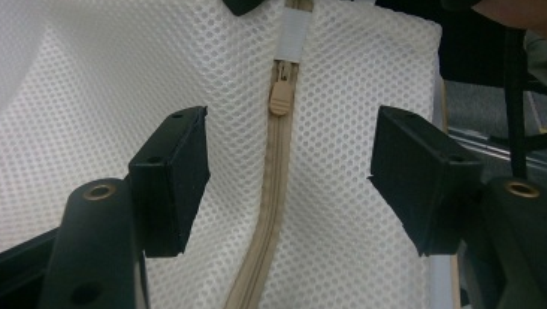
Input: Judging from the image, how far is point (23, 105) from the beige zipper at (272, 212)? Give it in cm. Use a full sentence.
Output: From point (23, 105) to the beige zipper at (272, 212) it is 16.6 cm.
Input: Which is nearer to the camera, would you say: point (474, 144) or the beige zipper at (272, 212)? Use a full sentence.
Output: Of point (474, 144) and the beige zipper at (272, 212), the one in front from the camera's view is the beige zipper at (272, 212).
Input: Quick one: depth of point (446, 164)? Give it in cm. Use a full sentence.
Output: Point (446, 164) sits 8.0 cm from the camera.
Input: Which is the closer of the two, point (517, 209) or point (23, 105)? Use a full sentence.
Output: Comparing point (517, 209) with point (23, 105), the nearer to the camera is point (517, 209).
